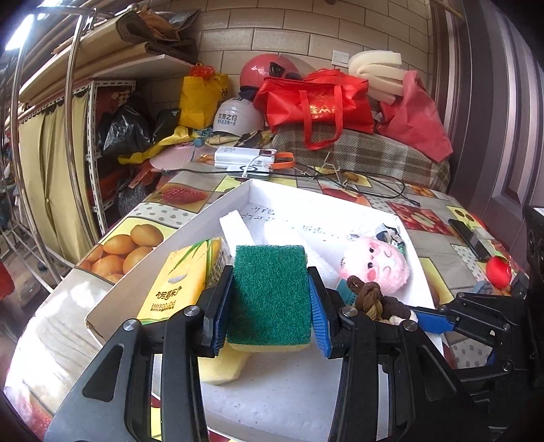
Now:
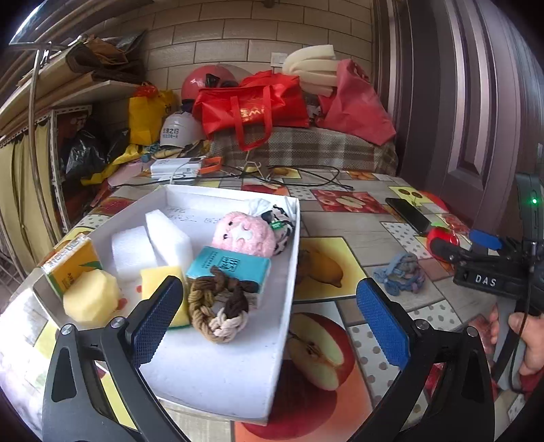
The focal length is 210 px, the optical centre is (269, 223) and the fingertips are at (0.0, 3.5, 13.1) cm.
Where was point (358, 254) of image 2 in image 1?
[444, 277]
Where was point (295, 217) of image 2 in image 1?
[403, 237]
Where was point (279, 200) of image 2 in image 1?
[385, 218]
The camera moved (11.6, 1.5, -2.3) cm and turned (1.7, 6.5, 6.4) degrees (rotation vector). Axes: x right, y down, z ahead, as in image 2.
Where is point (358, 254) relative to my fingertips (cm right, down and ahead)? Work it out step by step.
Match in image 1: (444, 277)
Lens distortion: too large to triangulate
Depth by eye ≈ 27.1 cm
Right of the camera ≈ 12.4 cm
Down from the camera ≈ 4.4 cm
From the fingertips = (right, down, depth) − fingertips = (12.4, 4.4, 27.1) − (0.0, 3.5, 13.1) = (12.4, 0.9, 14.0) cm
Between the fingers? no
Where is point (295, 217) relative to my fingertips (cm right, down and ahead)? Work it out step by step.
Match in image 1: (403, 237)
Lens distortion: too large to triangulate
Depth by eye ≈ 28.7 cm
Right of the camera = (x − centre x) × depth ÷ focal length = (295 − 269) × 28.7 ÷ 210 = 3.6 cm
Down from the camera = (y − centre y) × depth ÷ focal length = (217 − 223) × 28.7 ÷ 210 = -0.8 cm
From the fingertips = (right, down, depth) − fingertips = (3.6, -0.8, 28.7) − (0.0, 3.5, 13.1) = (3.6, -4.3, 15.6) cm
Between the fingers? no
